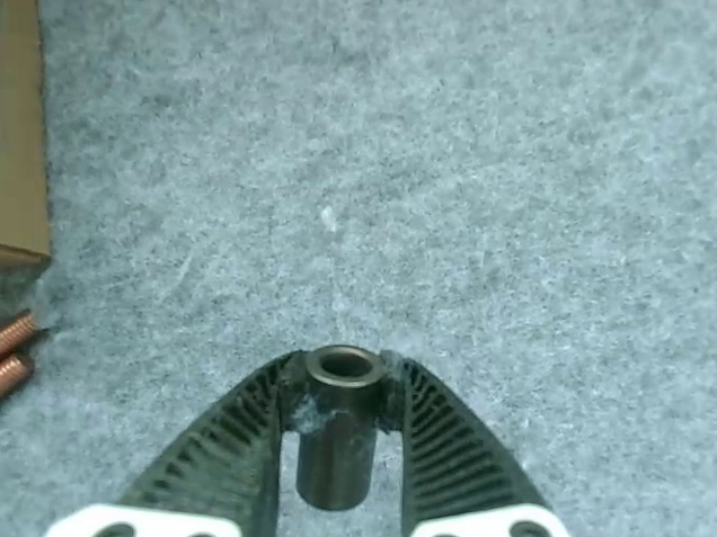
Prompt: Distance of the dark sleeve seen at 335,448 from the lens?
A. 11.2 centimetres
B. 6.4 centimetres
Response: A

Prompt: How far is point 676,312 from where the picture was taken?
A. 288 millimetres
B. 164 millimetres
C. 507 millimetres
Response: B

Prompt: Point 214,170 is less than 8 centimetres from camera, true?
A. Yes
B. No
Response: B

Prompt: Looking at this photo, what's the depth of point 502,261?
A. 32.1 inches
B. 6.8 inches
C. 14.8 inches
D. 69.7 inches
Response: B

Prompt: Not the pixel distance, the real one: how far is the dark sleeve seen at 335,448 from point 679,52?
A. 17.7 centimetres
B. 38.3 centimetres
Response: A

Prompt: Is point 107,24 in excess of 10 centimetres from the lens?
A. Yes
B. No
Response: A

